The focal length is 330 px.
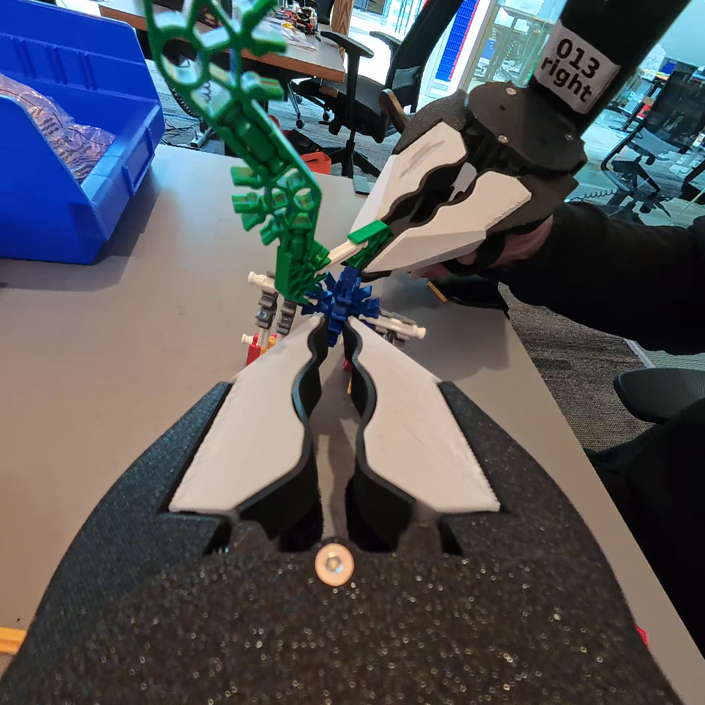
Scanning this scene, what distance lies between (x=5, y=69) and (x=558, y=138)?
1.450ft

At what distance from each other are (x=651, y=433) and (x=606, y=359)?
4.996ft

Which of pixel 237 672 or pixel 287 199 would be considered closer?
pixel 237 672

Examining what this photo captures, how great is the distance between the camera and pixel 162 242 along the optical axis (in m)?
0.265

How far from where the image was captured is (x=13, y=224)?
0.642 ft

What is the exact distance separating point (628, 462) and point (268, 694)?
0.385 m

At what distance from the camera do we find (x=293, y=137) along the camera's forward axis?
1.693m

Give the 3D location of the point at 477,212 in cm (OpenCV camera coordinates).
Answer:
(6.1, -6.9, 16.5)

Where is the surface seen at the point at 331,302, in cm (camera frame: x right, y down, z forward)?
(-0.9, -2.1, 14.0)

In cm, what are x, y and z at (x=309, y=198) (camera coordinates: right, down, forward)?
(-1.2, -4.3, 9.2)

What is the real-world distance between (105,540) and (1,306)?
0.224 m

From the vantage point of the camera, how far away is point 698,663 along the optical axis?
0.537 ft

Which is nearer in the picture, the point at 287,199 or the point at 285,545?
the point at 287,199

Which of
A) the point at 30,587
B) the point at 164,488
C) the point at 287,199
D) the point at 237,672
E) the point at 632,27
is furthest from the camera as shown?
the point at 632,27

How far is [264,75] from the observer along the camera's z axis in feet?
3.820

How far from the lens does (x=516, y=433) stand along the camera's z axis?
0.227m

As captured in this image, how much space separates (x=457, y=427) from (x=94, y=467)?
0.167 meters

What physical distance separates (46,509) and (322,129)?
3032 millimetres

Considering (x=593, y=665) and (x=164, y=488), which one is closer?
(x=593, y=665)

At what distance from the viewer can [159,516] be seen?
0.198ft

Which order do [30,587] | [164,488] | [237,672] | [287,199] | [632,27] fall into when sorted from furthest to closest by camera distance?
1. [632,27]
2. [30,587]
3. [287,199]
4. [164,488]
5. [237,672]

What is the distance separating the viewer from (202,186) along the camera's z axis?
1.091 ft

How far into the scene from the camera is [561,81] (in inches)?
7.26
